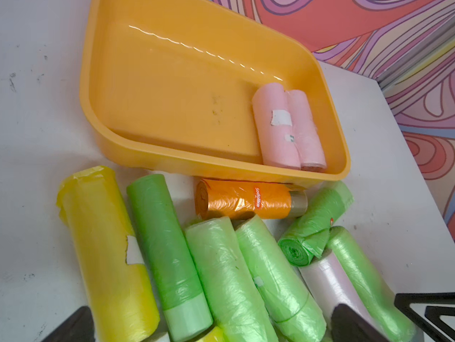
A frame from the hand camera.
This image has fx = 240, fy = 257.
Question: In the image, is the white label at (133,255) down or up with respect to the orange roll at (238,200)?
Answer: down

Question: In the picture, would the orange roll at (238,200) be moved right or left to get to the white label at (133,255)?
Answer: left

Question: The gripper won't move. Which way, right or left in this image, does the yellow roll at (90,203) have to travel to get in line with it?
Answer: right

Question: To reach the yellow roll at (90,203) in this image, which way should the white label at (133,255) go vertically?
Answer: up

